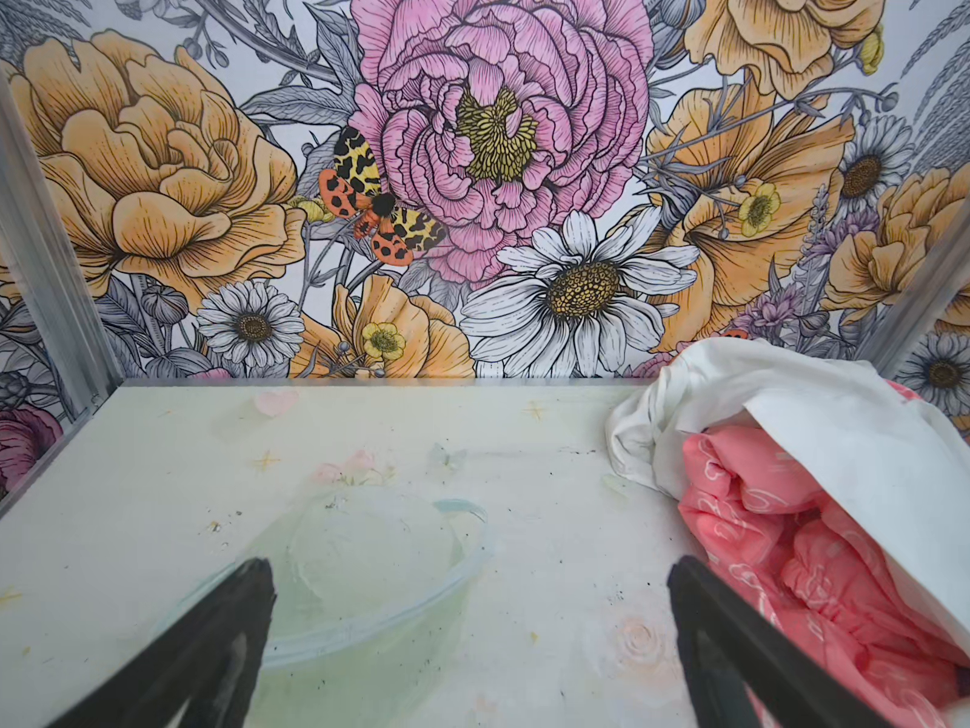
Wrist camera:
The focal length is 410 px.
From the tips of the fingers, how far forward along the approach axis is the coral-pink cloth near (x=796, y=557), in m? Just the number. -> 0.175
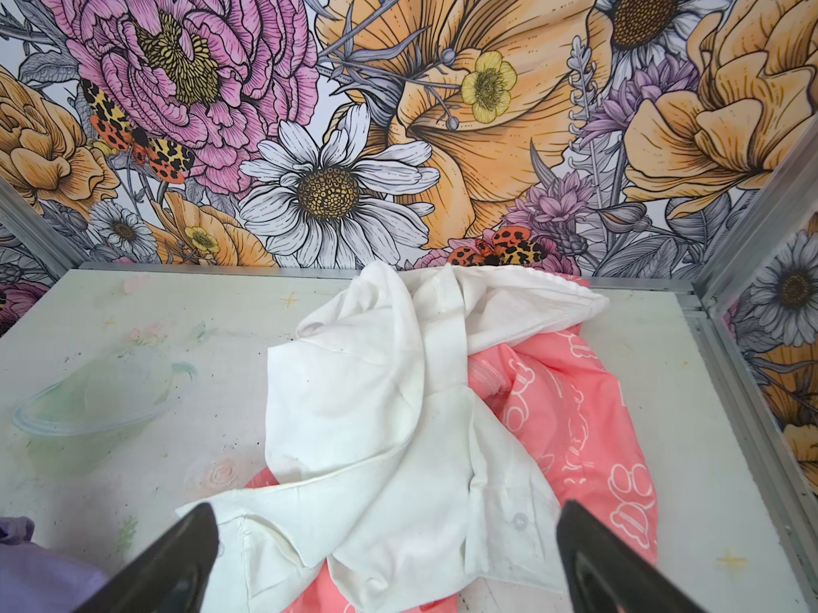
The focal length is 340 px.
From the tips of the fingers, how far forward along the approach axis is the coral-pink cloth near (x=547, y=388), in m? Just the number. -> 0.190
